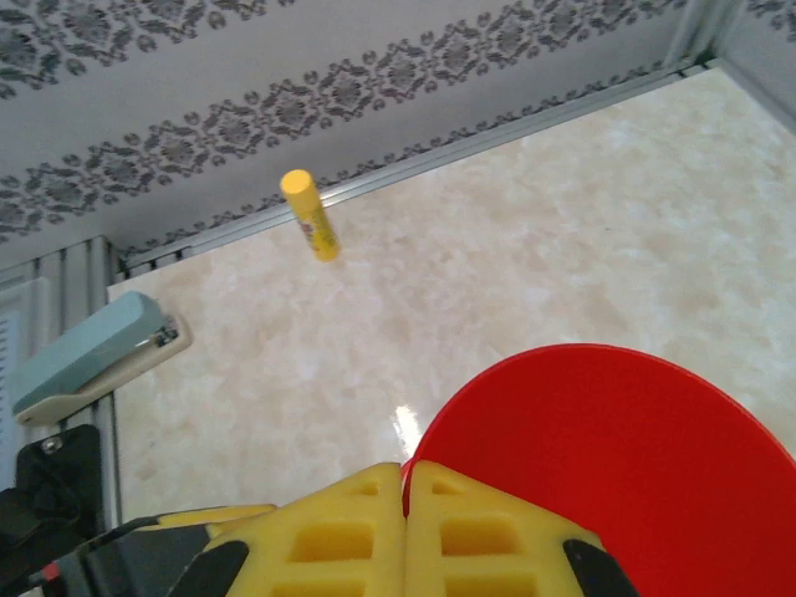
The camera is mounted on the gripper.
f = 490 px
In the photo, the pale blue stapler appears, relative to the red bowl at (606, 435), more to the left.
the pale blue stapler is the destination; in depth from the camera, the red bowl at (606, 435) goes farther
